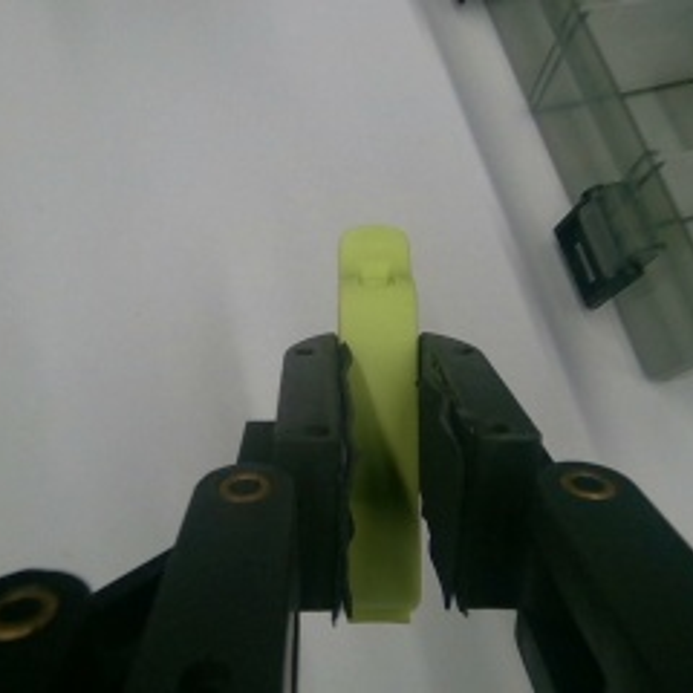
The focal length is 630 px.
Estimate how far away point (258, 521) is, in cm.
6.3
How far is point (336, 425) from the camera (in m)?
0.073
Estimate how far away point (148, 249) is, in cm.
18.7
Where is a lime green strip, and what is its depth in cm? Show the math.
Location: (376, 267)
Edge pixels: (377, 229), (381, 619)
Apparent size = √((381 − 377)² + (619 − 229)²) = 390 px
Real size ≈ 5.7 cm
Depth = focal length × real size ÷ apparent size = 630 × 5.7 ÷ 390 = 9.2 cm
